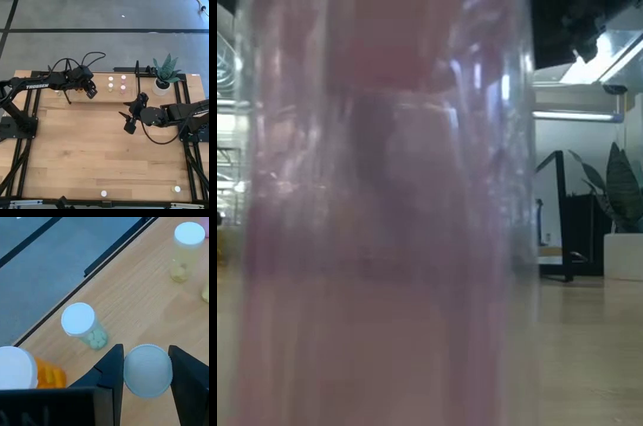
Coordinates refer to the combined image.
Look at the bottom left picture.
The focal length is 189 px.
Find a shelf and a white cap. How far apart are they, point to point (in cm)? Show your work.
Shelf: at (137, 304), depth ≈ 21.2 cm
White cap: at (147, 369), depth ≈ 9.4 cm
Difference in the image plane ≈ 4.4 cm
Depth difference = 21.2 - 9.4 = 11.8 cm
Total distance = sqrt(difference in the image plane^2 + depth difference^2) = sqrt(4.4^2 + 11.8^2) = 12.6 cm
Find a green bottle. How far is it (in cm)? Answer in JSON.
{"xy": [84, 325], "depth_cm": 14.0}
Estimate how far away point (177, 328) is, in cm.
19.8
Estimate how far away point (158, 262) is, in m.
0.229
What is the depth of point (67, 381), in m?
0.187
